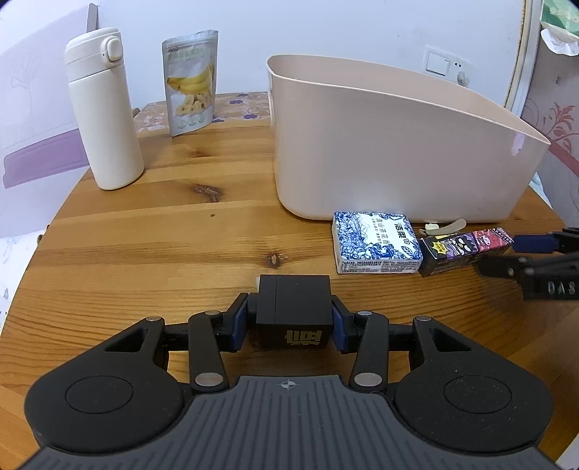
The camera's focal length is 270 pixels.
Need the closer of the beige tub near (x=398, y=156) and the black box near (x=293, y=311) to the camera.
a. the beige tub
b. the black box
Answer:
b. the black box
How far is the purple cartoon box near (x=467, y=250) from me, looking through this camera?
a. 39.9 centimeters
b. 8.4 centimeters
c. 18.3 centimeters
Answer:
c. 18.3 centimeters
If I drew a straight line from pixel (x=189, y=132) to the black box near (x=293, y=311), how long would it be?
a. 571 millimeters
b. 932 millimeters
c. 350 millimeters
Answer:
c. 350 millimeters
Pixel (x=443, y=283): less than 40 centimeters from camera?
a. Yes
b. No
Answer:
a. Yes
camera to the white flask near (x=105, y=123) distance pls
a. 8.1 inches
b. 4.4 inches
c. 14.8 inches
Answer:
a. 8.1 inches
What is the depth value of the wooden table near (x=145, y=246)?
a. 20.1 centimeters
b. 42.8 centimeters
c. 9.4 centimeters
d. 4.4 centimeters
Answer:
a. 20.1 centimeters
